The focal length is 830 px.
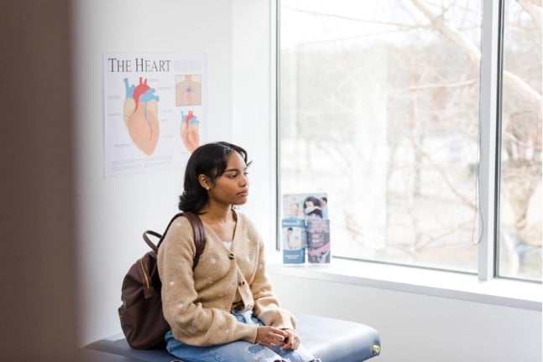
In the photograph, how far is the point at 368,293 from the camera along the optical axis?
3.18 meters

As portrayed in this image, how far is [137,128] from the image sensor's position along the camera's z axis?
9.46 feet

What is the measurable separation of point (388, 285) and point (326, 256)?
1.09ft

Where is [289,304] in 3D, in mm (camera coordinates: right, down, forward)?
(75, 504, 3377)

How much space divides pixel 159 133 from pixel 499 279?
1.37 metres

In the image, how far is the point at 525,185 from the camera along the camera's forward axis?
3.02 meters

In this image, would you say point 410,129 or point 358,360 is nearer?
point 358,360

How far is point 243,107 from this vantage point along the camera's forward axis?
11.2 ft

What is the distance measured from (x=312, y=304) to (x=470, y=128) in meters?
0.93

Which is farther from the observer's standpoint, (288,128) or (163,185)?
(288,128)

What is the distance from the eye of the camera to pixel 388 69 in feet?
10.8

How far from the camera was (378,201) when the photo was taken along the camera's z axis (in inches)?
133

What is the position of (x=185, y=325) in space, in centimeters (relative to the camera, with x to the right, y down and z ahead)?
(-24, 41, 235)

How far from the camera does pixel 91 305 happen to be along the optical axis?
9.12 ft

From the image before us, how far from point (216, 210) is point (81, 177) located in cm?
47

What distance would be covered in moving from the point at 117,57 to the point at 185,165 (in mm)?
519

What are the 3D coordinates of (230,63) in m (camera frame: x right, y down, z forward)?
(-0.16, -0.47, 3.32)

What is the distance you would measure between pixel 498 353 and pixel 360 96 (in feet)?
3.75

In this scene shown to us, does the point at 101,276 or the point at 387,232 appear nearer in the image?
the point at 101,276

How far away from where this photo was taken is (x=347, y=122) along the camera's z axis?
11.3 ft

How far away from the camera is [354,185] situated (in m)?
3.44
